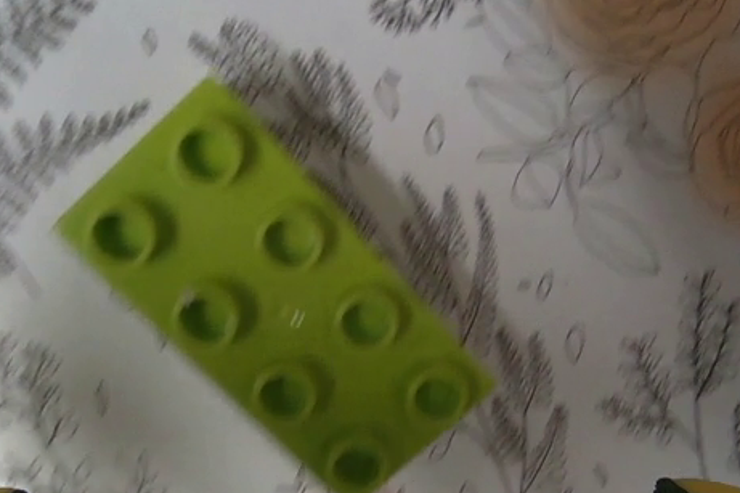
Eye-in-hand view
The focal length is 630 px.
What's the biggest dimension of the lime green eight-stud lego located at (275,309)? Tell me briefly. Answer: 62 mm, roughly.
Does the lime green eight-stud lego located at (275,309) have a width larger than 60 mm? Reply YES or NO. Answer: NO
Compute the depth of the lime green eight-stud lego located at (275,309) in camera coordinates. Tell me briefly. Answer: It's roughly 90 mm from the lens.
